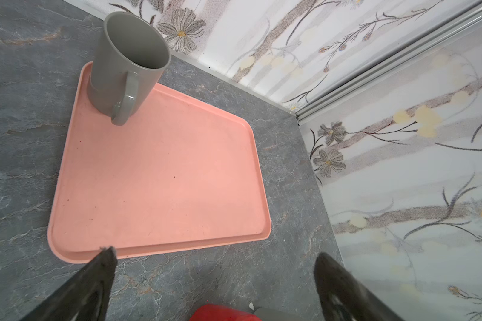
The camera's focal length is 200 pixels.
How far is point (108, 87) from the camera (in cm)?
25.3
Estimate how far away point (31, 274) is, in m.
0.19
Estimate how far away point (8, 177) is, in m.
0.21
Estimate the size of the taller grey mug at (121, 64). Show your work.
Real size ≈ 13.1 cm
Opposite edges: (93, 105), (149, 24)
Apparent size = √((149 − 93)² + (105 − 24)²) = 98 px
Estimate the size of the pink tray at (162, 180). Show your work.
Real size ≈ 38.2 cm
Opposite edges: (62, 158), (266, 201)
Apparent size = √((266 − 62)² + (201 − 158)²) = 208 px
